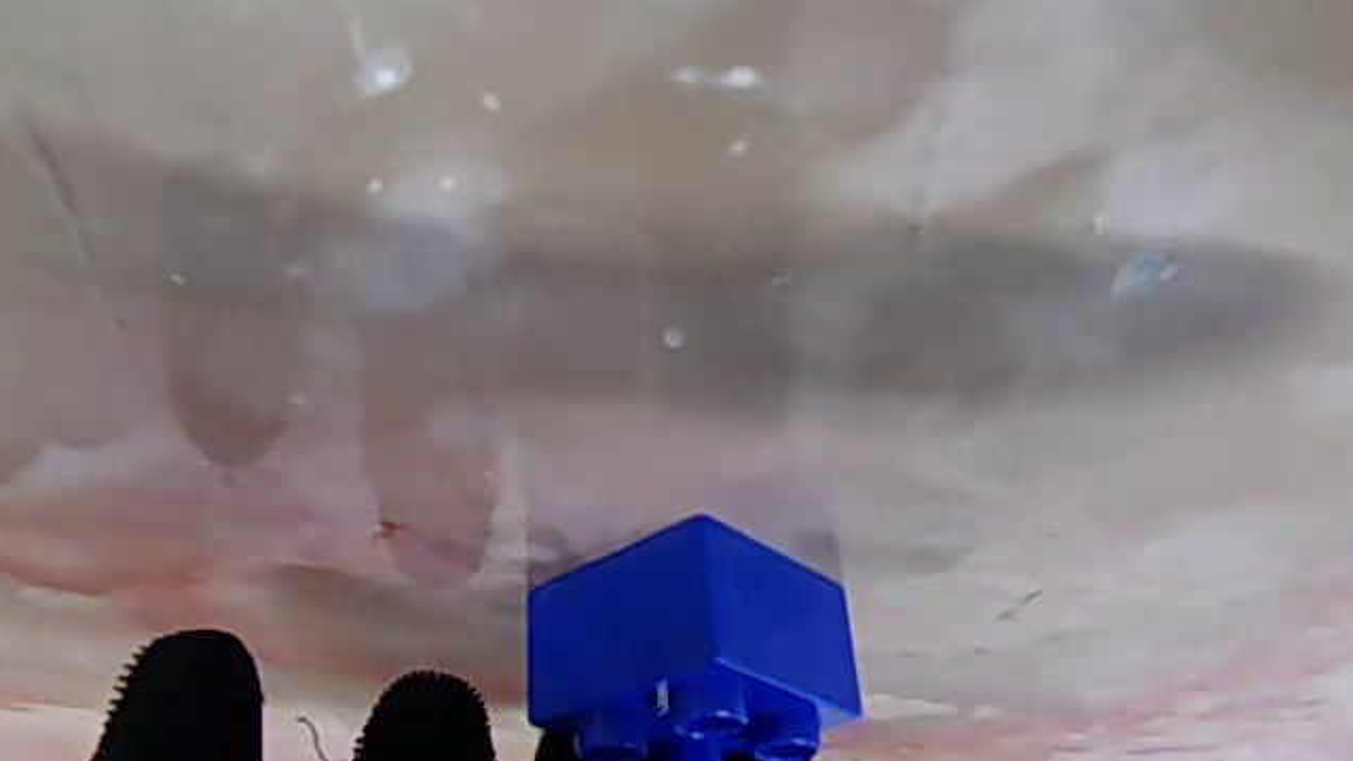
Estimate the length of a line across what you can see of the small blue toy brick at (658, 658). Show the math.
Actual span ≈ 4.2 cm
Edge pixels: (527, 686), (848, 618)
Span in pixels = √((848 − 527)² + (686 − 618)²) = 328 px
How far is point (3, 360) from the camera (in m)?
0.117
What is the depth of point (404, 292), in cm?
11.0
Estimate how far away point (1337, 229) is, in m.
0.107
